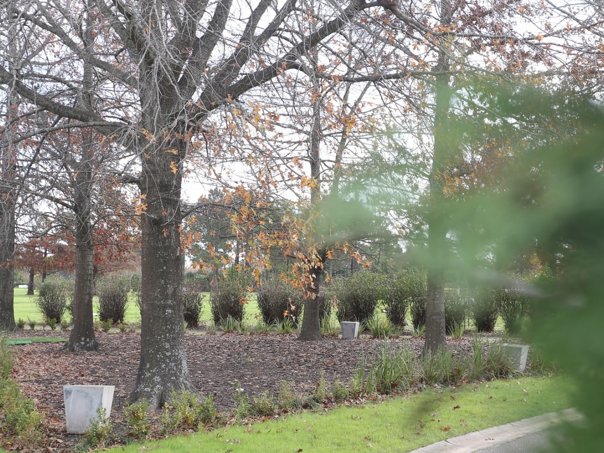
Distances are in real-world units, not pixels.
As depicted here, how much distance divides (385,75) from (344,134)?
2525mm

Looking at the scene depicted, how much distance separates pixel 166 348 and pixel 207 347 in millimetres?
6556

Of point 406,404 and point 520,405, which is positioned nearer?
point 520,405

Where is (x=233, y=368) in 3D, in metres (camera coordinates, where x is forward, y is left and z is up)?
(13.34, 1.36, -2.81)

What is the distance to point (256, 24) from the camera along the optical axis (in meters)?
9.37

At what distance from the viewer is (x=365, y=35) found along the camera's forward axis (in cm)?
858

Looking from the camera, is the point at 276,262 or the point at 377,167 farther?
the point at 276,262

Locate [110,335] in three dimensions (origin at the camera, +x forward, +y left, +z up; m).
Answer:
(19.97, 5.69, -3.24)

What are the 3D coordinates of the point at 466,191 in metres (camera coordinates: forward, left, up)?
(0.66, -0.16, 0.03)

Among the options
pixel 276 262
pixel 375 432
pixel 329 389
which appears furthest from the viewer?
pixel 276 262

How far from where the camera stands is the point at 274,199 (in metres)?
8.62

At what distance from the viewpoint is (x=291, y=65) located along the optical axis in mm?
9157

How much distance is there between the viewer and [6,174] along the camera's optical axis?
1097 centimetres

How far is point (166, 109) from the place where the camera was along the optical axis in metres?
9.19

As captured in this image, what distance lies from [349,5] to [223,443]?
5.45 m

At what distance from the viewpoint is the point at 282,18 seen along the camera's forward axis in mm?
8794

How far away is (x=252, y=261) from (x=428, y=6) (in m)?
3.96

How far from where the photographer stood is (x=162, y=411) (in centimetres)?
925

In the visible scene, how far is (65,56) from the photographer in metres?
10.8

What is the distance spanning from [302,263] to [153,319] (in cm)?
239

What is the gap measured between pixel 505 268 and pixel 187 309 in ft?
74.4

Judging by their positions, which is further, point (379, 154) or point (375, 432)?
point (375, 432)

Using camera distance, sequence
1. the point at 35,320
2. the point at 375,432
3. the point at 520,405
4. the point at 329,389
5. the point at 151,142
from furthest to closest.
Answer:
the point at 35,320 → the point at 329,389 → the point at 375,432 → the point at 151,142 → the point at 520,405
